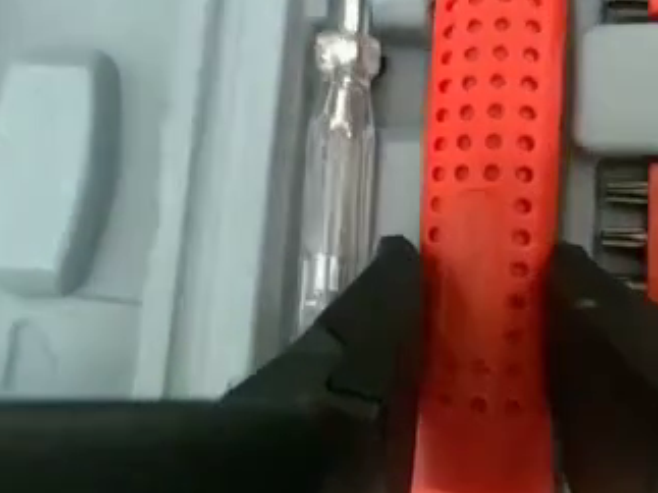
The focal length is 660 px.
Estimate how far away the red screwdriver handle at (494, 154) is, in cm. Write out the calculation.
Actual size ≈ 2.2 cm
Edge pixels: (427, 152), (559, 156)
Size in the image = √((559 - 427)² + (156 - 152)²) = 132 px
Depth = focal length · actual size / size in the image = 660 · 2.2 / 132 = 11.0 cm
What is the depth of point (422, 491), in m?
0.096
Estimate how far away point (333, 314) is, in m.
0.075
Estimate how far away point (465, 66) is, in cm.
11.2
